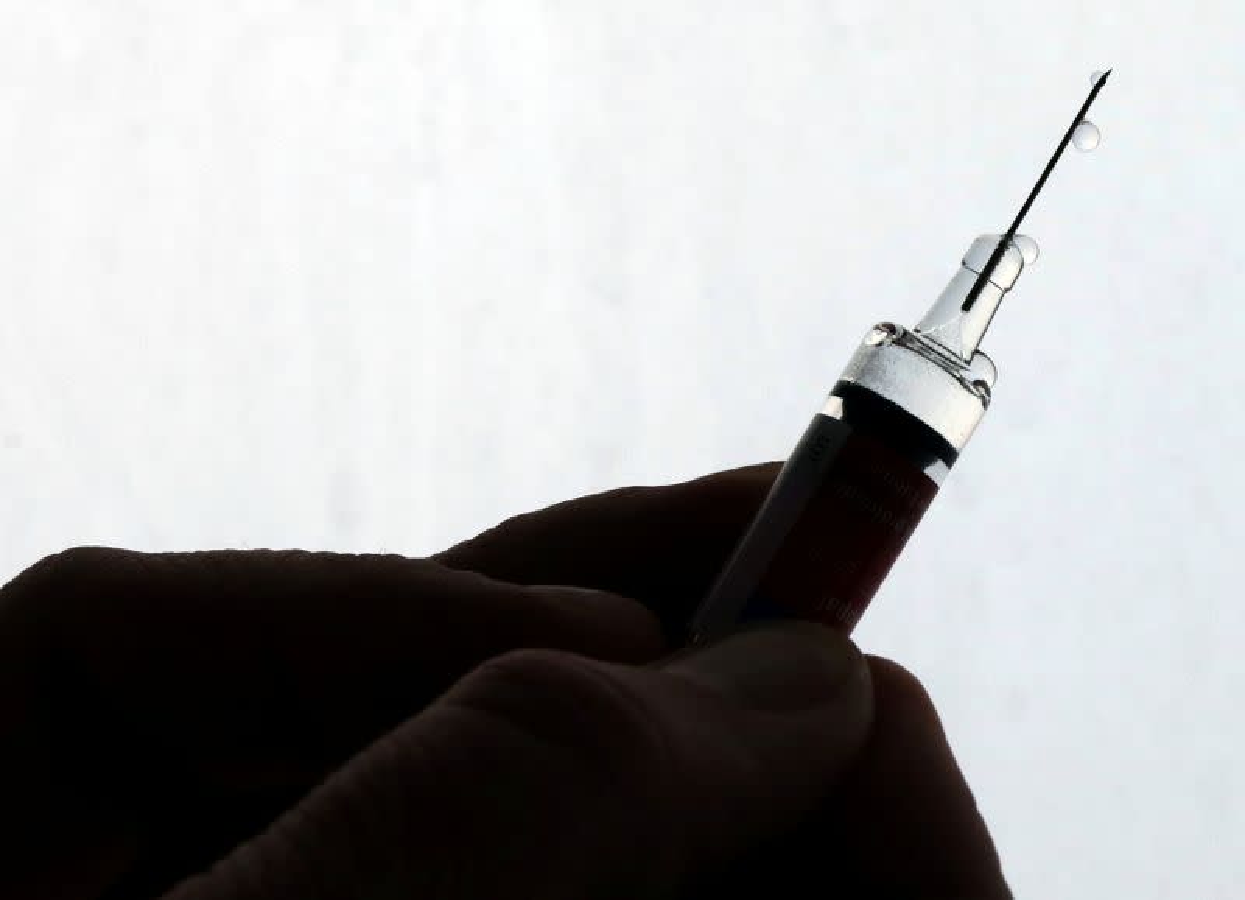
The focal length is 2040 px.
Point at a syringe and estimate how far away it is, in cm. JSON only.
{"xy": [873, 449], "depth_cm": 15.2}
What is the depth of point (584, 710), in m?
0.13
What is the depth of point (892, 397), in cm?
15.4
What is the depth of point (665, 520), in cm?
18.4
